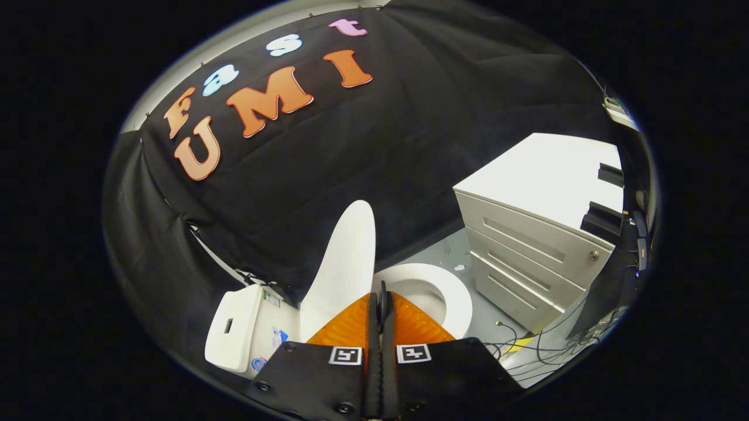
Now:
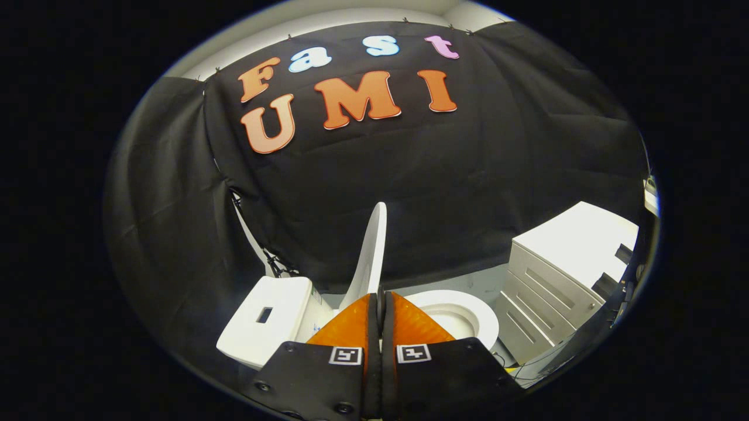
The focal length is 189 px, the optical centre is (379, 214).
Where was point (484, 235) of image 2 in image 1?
[443, 199]
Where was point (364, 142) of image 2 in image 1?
[285, 138]
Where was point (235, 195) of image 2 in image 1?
[193, 227]
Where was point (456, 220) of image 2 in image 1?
[406, 190]
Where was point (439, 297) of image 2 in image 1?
[400, 275]
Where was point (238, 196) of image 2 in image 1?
[195, 227]
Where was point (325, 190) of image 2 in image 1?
[265, 195]
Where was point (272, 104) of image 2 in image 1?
[195, 131]
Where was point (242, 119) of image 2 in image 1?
[175, 154]
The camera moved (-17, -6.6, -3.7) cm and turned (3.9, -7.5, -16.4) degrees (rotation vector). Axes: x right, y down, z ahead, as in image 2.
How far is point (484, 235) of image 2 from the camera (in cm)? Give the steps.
Same point in image 1: (443, 199)
Lens distortion: too large to triangulate
Depth: about 131.0 cm
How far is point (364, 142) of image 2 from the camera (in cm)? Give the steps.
Same point in image 1: (285, 138)
Lens distortion: too large to triangulate
Depth: about 96.8 cm
